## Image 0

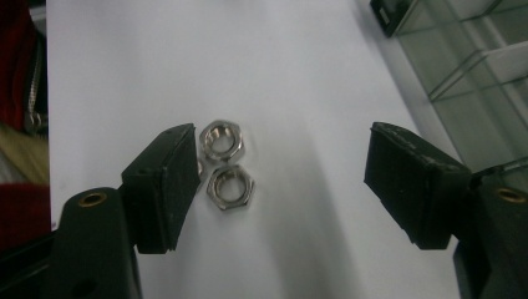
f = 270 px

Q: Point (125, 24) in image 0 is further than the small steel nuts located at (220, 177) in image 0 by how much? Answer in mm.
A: About 39 millimetres.
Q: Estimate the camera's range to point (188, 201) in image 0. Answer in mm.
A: About 93 millimetres.
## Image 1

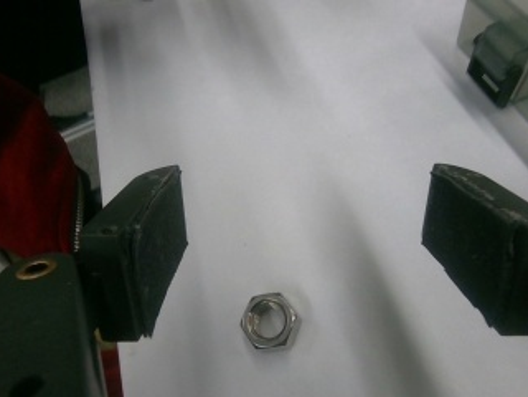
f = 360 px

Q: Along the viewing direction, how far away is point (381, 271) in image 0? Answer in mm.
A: About 126 millimetres.
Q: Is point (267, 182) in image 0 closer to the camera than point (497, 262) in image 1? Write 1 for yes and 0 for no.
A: 0
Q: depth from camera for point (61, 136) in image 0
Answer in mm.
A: About 150 millimetres.
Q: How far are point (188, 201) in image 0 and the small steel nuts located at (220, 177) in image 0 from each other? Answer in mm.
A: About 43 millimetres.
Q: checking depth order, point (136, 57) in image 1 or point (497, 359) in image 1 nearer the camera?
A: Point (497, 359) in image 1.
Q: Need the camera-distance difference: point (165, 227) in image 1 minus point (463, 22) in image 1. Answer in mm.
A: About -90 millimetres.
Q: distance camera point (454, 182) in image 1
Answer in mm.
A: About 85 millimetres.
